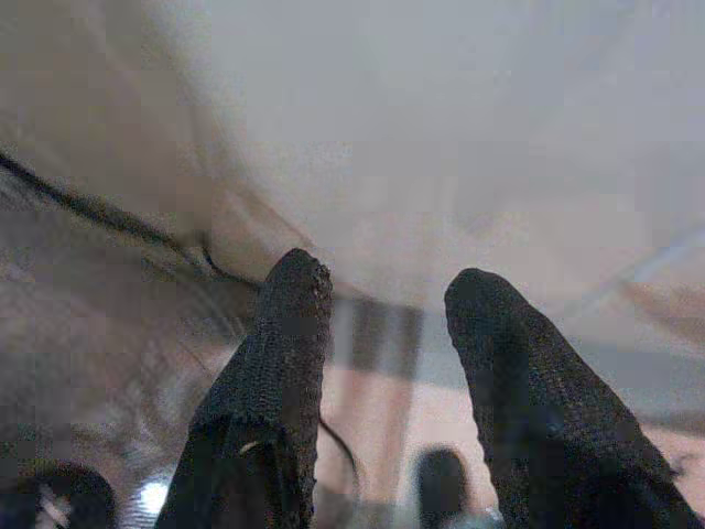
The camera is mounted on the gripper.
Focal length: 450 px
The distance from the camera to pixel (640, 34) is 5.9 in.
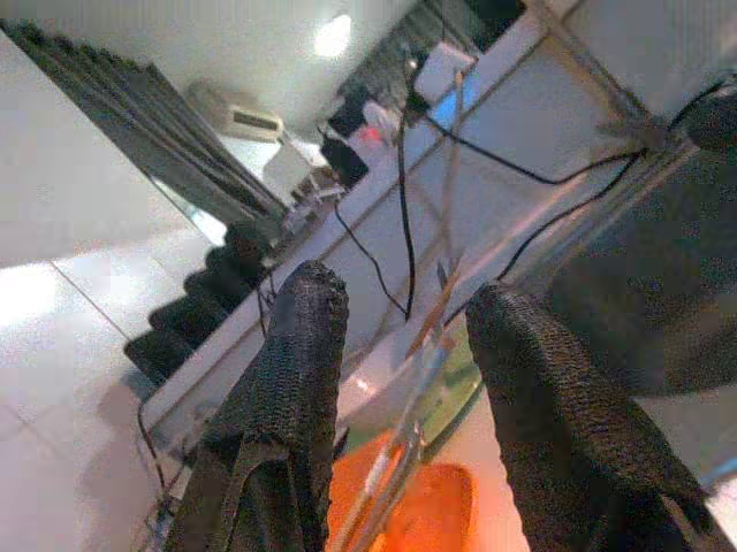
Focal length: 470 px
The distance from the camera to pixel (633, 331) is 19.8 in.
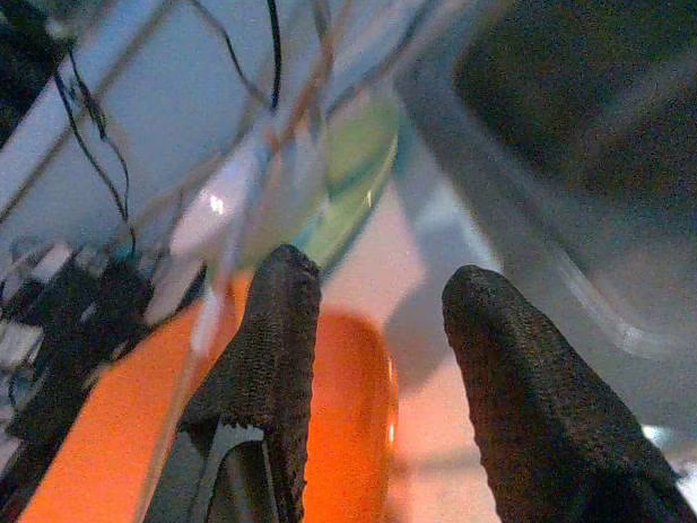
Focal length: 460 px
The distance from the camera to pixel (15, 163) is 20.4 in.
